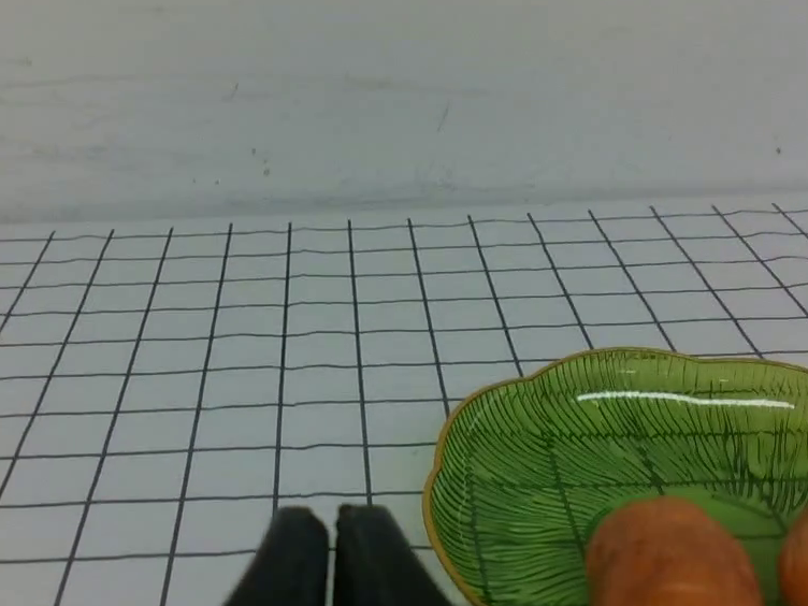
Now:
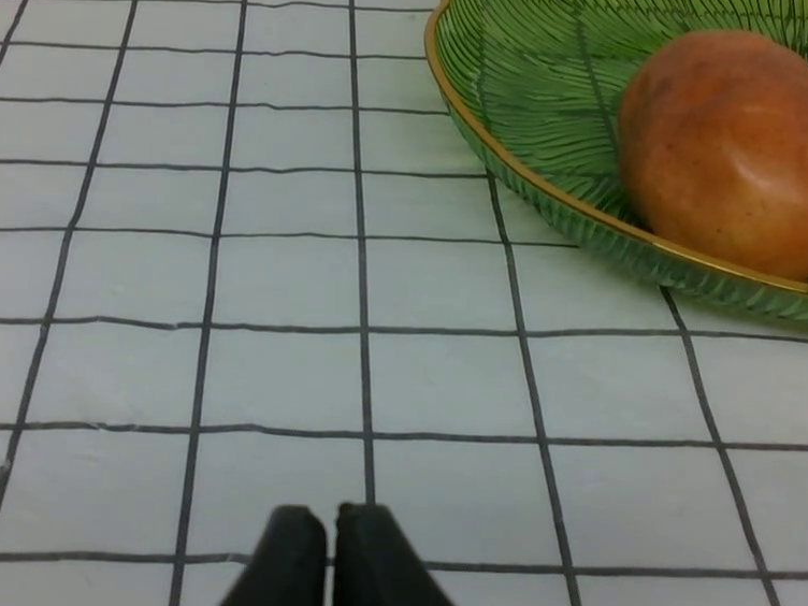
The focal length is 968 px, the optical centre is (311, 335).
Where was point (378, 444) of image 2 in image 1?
out of view
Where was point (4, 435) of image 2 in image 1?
out of view
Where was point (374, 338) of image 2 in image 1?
out of view
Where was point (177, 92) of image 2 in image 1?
[227, 542]
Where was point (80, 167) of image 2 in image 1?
out of view
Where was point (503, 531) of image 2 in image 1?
out of view
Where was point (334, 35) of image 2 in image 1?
[352, 474]
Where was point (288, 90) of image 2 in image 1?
hidden
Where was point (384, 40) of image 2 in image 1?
[393, 475]
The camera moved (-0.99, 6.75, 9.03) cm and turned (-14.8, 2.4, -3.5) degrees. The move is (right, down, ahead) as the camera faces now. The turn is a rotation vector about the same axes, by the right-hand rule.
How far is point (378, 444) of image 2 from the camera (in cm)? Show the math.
Same point in image 1: out of view, so can't triangulate
Depth ≈ 26.0 cm
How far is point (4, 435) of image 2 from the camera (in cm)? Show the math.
Same point in image 1: out of view, so can't triangulate
Depth ≈ 25.8 cm
